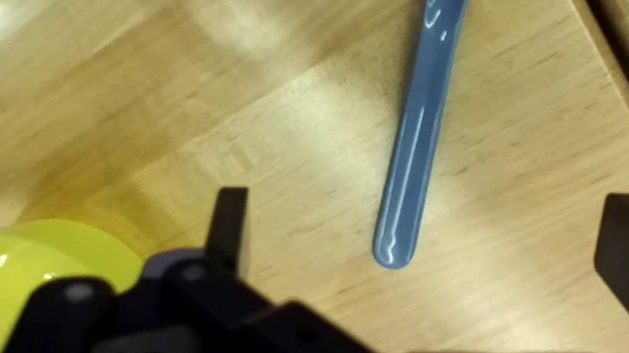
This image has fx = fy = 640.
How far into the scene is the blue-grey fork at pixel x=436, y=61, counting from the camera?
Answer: approximately 24.1 cm
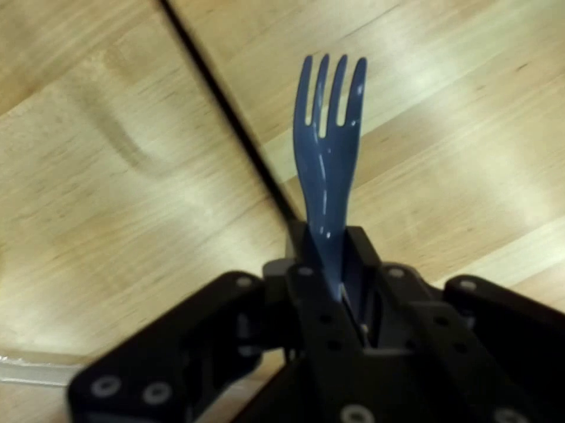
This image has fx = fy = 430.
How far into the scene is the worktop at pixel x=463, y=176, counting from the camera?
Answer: approximately 26.8 cm
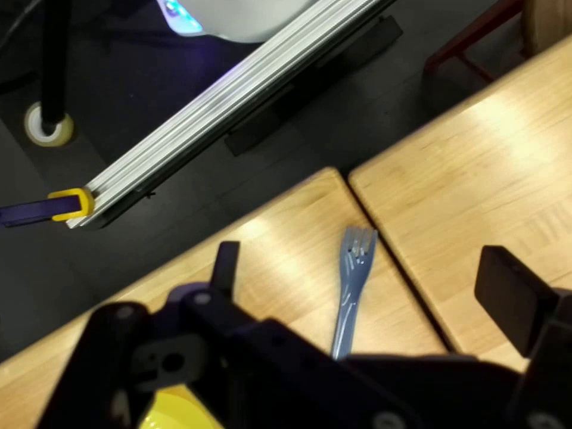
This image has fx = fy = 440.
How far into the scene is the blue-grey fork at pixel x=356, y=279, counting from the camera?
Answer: approximately 35.2 cm
